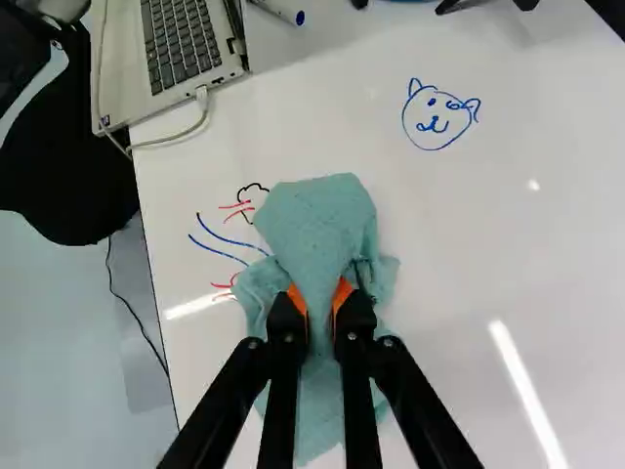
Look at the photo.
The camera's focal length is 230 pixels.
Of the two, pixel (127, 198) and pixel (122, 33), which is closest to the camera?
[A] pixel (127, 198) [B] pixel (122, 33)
B
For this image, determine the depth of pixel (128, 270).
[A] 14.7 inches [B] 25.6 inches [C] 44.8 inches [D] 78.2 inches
C
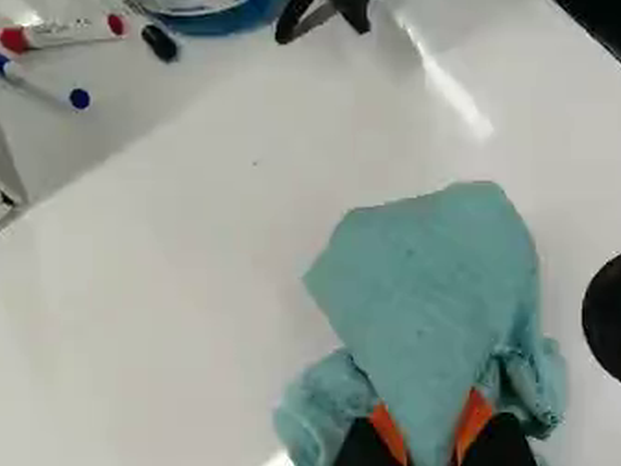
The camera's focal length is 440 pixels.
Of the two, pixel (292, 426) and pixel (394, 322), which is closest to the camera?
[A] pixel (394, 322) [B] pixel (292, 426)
A
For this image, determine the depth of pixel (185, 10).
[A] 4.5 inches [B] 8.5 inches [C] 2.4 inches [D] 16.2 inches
D
